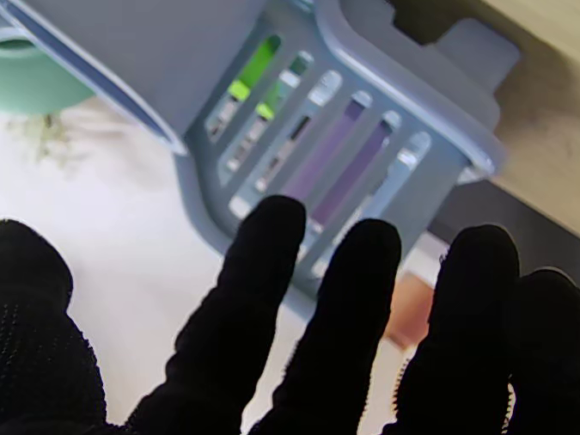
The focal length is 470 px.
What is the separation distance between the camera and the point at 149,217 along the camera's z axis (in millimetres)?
769

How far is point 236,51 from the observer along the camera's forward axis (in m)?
0.258

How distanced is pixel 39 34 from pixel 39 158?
660 mm

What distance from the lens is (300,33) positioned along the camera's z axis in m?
0.275

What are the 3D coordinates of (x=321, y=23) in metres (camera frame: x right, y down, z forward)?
(0.016, -0.104, 0.259)

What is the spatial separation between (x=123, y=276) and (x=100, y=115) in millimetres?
290

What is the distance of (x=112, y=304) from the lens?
2.492ft

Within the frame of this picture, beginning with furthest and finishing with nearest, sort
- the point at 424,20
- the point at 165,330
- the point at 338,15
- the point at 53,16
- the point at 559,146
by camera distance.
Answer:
the point at 165,330 > the point at 559,146 > the point at 424,20 > the point at 338,15 > the point at 53,16

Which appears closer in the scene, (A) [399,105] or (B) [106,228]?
(A) [399,105]

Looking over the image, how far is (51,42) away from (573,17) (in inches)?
10.72

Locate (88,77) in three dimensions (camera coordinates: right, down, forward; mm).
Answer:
(-119, -82, 271)

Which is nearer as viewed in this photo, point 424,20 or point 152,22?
point 152,22

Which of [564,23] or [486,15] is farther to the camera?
[486,15]

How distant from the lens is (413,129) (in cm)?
26.8

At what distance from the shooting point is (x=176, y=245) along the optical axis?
29.35 inches

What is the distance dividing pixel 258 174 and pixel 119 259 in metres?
0.571

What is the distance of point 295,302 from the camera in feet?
0.928

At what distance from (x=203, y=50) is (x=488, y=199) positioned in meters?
0.479

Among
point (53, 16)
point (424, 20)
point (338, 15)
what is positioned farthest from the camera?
point (424, 20)

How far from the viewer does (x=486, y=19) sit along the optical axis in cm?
27.3

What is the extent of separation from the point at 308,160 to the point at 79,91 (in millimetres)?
163

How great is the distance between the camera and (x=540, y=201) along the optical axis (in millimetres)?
515

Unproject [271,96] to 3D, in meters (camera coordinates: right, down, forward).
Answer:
(-0.012, -0.071, 0.281)
